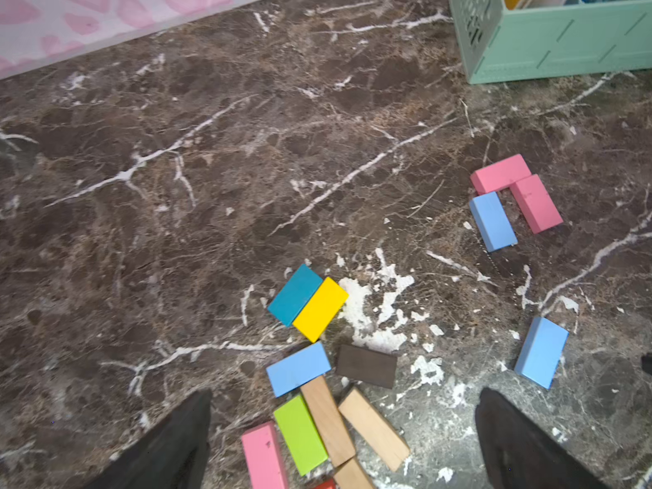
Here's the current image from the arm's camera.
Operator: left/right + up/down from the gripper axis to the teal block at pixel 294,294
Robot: 5.2 centimeters left, 9.2 centimeters down
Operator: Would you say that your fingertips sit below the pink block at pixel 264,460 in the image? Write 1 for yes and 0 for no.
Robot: 0
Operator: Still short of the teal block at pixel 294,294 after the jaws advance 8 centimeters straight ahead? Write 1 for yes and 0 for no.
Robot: 1
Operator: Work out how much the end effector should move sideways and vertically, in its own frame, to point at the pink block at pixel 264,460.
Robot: 7.5 centimeters left, 20.2 centimeters down
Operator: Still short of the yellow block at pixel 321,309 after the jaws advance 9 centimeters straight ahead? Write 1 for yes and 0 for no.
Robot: 1
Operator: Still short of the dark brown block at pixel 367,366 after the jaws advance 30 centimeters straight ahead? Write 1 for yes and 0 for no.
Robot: 0
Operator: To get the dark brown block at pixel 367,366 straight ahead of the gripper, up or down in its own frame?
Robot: down
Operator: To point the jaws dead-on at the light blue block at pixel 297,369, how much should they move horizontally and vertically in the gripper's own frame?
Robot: 4.6 centimeters left, 14.4 centimeters down
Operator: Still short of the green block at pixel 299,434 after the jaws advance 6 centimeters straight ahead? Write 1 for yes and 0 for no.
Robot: 1
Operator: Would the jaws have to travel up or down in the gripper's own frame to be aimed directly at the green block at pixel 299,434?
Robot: down
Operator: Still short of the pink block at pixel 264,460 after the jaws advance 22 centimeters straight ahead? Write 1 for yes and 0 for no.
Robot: 0
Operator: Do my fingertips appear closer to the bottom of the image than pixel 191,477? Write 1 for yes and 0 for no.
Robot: 0
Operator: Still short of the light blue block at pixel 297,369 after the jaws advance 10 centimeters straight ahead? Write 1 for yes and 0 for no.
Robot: 1
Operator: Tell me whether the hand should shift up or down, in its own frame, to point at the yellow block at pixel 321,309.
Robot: down
